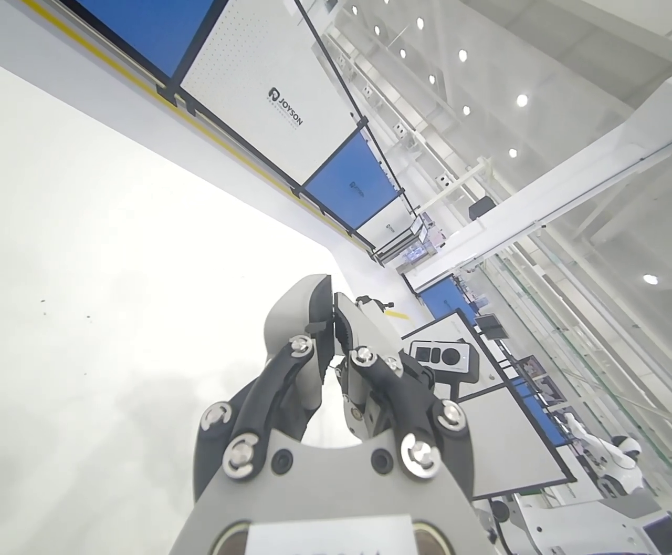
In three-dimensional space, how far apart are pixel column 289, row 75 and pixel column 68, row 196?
228 cm
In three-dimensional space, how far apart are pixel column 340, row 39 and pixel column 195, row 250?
667 cm
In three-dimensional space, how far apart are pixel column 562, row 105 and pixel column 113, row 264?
476 cm
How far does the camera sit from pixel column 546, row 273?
413 cm
